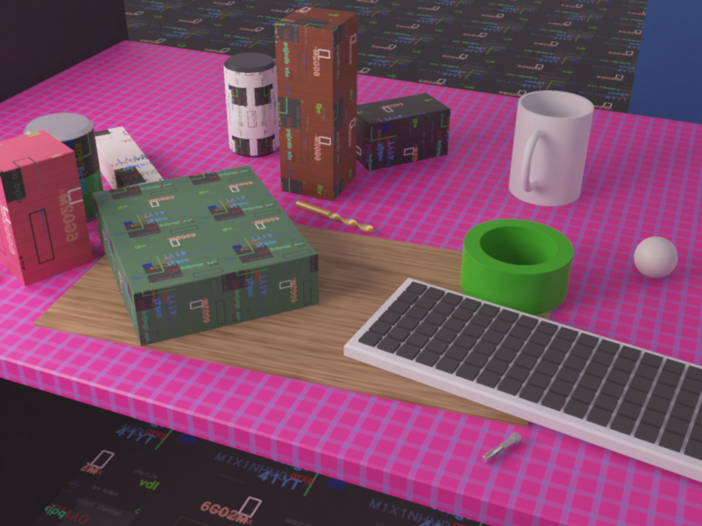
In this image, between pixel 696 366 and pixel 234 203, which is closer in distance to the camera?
pixel 696 366

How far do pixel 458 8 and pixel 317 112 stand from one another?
3.619 m

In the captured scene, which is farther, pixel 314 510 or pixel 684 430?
pixel 314 510

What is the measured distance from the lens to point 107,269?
36.41 inches

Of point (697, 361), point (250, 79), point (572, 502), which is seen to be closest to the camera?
point (572, 502)

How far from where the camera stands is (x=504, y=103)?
52.47 inches

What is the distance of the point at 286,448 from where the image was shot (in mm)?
719

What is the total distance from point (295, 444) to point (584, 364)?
260 mm

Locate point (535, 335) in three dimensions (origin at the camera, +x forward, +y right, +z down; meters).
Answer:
(0.804, 0.167, 0.066)

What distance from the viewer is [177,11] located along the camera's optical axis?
4.335m

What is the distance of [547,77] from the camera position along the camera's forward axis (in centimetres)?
358.4

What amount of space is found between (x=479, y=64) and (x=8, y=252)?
3.055 metres

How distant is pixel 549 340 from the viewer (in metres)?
0.801

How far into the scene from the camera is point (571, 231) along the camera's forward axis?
1.005 meters

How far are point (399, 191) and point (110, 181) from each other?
35.1 centimetres

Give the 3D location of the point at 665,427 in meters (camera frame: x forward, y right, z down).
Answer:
(0.702, 0.248, 0.130)

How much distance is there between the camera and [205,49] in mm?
3855
